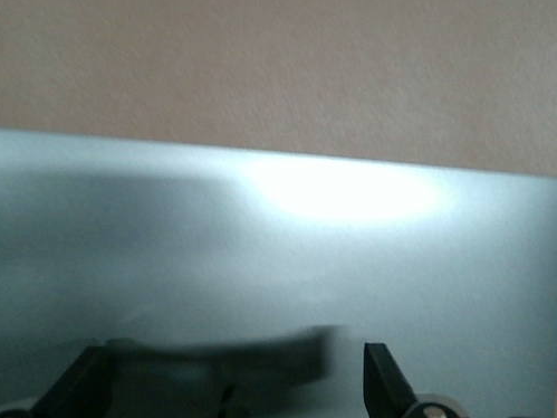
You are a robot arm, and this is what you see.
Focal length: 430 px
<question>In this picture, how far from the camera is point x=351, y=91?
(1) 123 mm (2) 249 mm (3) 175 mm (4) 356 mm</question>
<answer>3</answer>
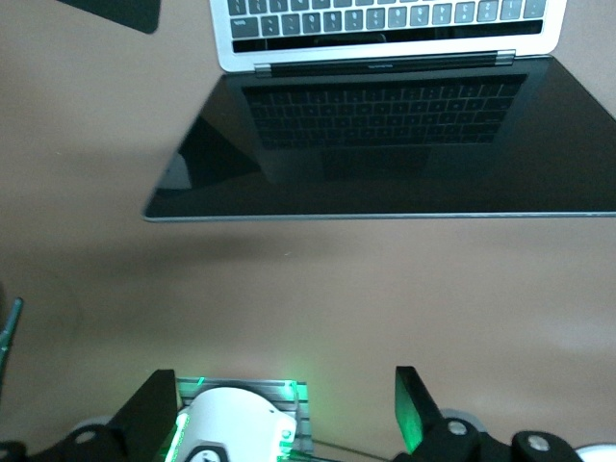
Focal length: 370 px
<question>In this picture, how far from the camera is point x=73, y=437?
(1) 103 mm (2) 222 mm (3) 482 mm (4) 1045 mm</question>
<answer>1</answer>
